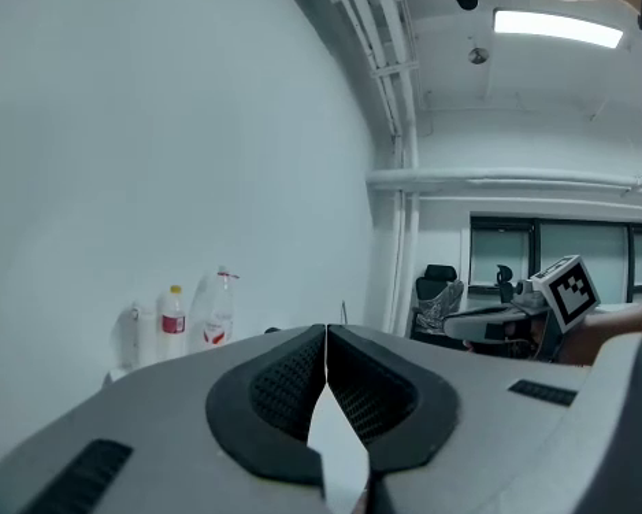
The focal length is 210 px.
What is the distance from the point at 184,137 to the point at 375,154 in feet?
7.41

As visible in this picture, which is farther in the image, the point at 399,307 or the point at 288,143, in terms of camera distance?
the point at 399,307

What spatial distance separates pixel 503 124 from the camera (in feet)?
5.38

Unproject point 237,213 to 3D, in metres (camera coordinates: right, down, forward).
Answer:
(-0.311, -0.157, 0.722)

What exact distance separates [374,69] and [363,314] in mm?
2448

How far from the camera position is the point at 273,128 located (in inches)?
31.47

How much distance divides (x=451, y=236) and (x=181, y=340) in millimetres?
2446

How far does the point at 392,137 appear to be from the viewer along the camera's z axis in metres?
2.14

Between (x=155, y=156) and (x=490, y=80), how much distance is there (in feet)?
9.88

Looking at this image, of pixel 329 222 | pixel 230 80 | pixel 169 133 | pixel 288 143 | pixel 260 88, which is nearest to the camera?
pixel 169 133

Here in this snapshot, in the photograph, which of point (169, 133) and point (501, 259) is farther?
point (501, 259)

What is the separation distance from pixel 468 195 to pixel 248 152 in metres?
2.37

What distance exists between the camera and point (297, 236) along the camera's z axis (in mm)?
1085

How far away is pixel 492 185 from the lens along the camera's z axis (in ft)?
5.24

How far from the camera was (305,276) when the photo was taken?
1198 millimetres

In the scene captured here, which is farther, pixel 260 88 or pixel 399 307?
pixel 399 307

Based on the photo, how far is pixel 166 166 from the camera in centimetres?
46.2

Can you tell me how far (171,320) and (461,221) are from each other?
2.56 meters

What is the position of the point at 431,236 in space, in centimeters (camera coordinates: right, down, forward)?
(124.7, -20.5, 214.9)

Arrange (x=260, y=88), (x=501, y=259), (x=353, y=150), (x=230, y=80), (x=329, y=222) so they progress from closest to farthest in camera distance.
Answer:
(x=230, y=80)
(x=260, y=88)
(x=329, y=222)
(x=353, y=150)
(x=501, y=259)

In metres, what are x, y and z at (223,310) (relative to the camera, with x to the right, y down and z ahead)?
(-0.300, 0.172, 0.612)

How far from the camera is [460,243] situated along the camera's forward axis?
2029 millimetres

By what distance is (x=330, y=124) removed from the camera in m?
1.25
